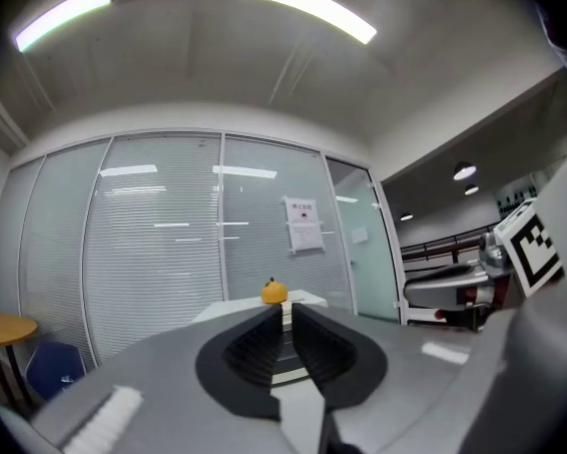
I'm wondering how far the point at (341, 253) is from the point at (212, 282).
[1] 1106mm
[2] 525mm
Answer: [1] 1106mm
What's farther from the viewpoint: the point at (228, 290) or the point at (202, 173)?
[1] the point at (202, 173)
[2] the point at (228, 290)
Answer: [1] the point at (202, 173)
Can you tell how far the point at (212, 282) is from the camera?
[1] 184mm
[2] 877mm
[3] 401mm
[4] 1917mm
Answer: [2] 877mm
What's the additional depth of the point at (370, 190) compared with the point at (163, 144)?
[1] 966mm
[2] 8410mm
[3] 1988mm
[4] 4089mm
Answer: [1] 966mm
Checking: how far is the point at (341, 253) from my camera right now?
[1] 2788mm
[2] 5763mm
[3] 1349mm
Answer: [3] 1349mm
